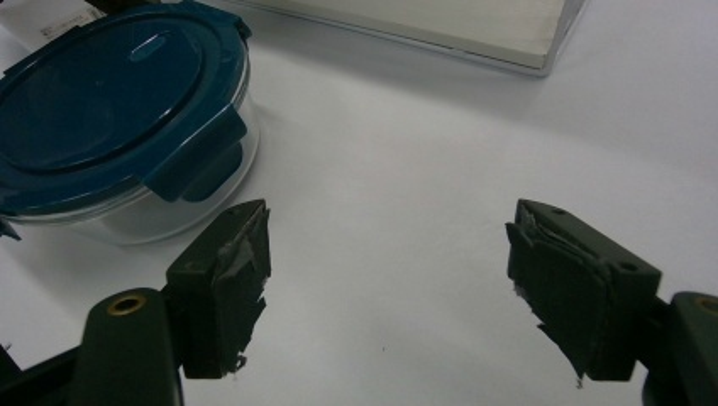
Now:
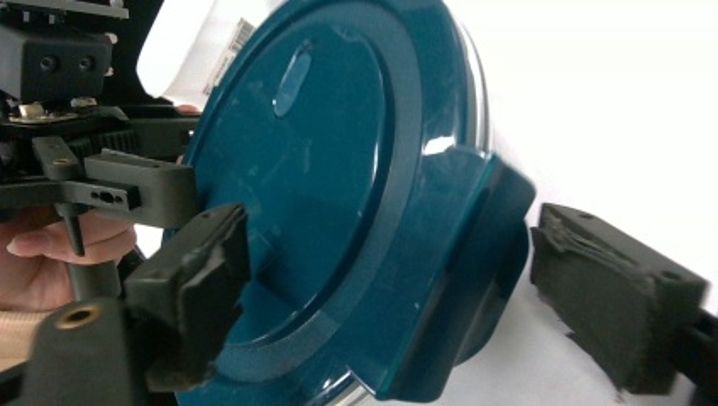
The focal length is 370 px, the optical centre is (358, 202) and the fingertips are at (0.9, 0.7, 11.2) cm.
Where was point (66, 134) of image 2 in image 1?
out of view
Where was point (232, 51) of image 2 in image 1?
[90, 14]
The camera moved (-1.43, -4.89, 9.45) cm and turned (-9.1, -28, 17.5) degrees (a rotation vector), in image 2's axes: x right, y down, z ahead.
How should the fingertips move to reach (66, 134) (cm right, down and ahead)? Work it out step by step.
Match in image 1: out of view, so can't triangulate
Estimated depth ≈ 16.0 cm
Right of the camera ≈ -12.8 cm
Down from the camera ≈ -3.0 cm
Offset = (right, down, depth) - fingertips = (-12.8, -3.0, 16.0) - (0.9, 0.7, 11.2) = (-13.7, -3.7, 4.8) cm
Between the fingers? no
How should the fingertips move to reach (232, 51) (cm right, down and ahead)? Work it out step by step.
Match in image 1: (90, 14)
Lens distortion: small, but there's too little parallax to triangulate reliably
Estimated depth ≈ 28.8 cm
Right of the camera ≈ -9.9 cm
Down from the camera ≈ -11.9 cm
Offset = (right, down, depth) - fingertips = (-9.9, -11.9, 28.8) - (0.9, 0.7, 11.2) = (-10.8, -12.6, 17.6) cm
Between the fingers? no
